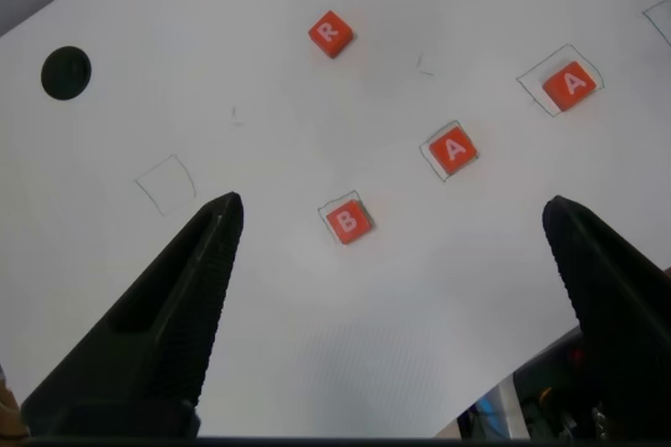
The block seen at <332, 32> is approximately 32 millimetres in width.
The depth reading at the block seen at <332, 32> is 371 millimetres.
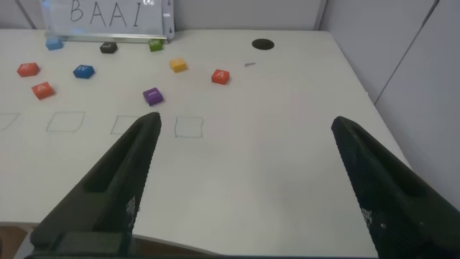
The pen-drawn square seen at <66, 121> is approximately 62 millimetres in width.
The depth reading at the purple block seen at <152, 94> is 456 millimetres.
